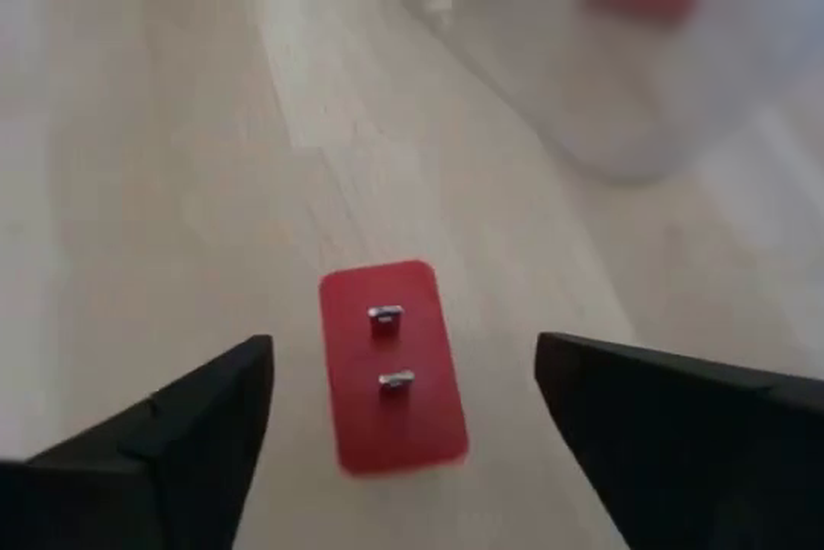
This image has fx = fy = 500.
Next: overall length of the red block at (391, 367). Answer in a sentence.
It measures roughly 0.044 metres.
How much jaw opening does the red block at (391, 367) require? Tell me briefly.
roughly 0.026 metres
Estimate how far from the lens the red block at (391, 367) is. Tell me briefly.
Maybe 0.105 metres.
